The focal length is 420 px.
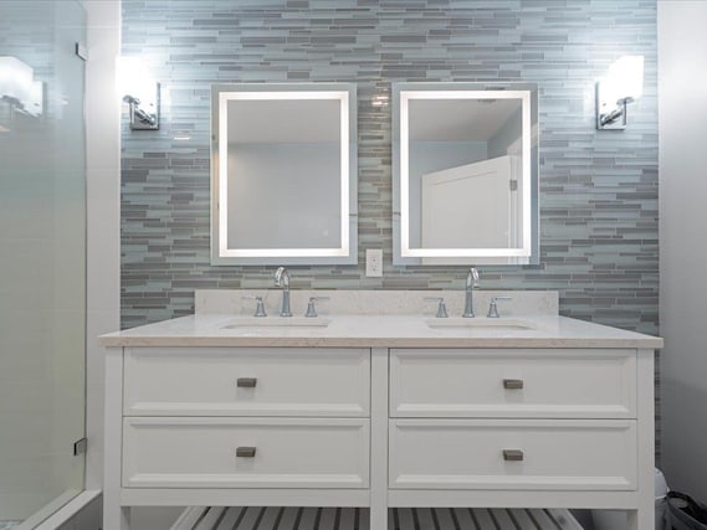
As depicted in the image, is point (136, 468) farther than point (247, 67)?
No

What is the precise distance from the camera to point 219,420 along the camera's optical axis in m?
1.14

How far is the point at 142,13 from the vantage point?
1.74m

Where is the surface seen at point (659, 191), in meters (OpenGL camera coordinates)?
(1.23, 0.29, -1.66)

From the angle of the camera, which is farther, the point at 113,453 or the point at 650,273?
the point at 650,273

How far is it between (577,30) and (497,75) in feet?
1.20

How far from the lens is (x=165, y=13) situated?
173 centimetres

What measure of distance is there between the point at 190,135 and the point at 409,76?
3.00 feet

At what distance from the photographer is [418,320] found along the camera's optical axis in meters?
1.50

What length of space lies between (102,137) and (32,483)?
4.27ft

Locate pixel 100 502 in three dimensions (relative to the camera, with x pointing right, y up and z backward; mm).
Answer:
(-971, -912, -1664)

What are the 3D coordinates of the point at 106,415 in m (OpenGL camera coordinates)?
(-0.65, -0.40, -1.14)

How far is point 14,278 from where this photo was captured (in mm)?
1487

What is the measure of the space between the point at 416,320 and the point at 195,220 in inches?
38.1

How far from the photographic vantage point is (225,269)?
1.73 m

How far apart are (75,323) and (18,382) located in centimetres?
27

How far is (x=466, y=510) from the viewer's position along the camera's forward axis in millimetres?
1393

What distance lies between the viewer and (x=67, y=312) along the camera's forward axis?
1662mm

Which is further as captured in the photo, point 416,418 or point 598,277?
point 598,277

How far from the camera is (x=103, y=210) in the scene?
1.74 meters

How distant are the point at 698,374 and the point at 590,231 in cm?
62
